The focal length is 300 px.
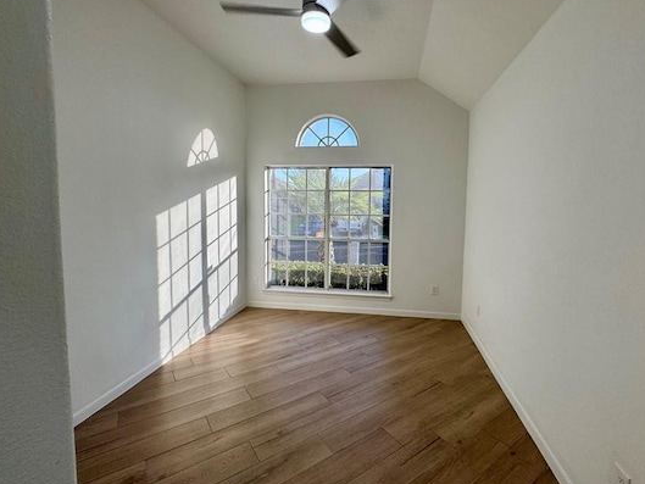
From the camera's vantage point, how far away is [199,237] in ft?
9.95

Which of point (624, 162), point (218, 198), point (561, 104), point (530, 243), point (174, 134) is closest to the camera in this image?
point (624, 162)

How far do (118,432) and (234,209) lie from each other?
2.31 m

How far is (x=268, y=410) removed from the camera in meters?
2.09

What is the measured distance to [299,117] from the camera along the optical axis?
3.67 m

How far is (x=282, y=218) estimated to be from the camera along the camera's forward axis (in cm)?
399

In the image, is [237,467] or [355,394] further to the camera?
[355,394]

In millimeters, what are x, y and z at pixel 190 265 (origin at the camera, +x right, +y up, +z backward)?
(-1208, -200, -2933)

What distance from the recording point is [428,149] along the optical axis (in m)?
3.37

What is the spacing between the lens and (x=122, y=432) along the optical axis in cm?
194

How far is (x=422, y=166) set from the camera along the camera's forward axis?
3421 mm

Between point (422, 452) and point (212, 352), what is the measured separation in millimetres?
1966

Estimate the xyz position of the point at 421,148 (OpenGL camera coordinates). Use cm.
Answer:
(118, 112, -339)

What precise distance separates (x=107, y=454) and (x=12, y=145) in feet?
6.34

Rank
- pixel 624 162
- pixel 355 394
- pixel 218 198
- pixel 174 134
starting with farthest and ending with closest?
pixel 218 198, pixel 174 134, pixel 355 394, pixel 624 162

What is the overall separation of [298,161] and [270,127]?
56cm

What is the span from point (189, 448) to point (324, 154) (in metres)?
3.01

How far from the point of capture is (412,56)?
2776 millimetres

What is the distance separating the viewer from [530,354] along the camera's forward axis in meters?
1.77

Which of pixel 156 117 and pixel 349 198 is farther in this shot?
pixel 349 198

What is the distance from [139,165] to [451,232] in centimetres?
314

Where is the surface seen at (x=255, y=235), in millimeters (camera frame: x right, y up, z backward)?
(-839, 99, -3962)
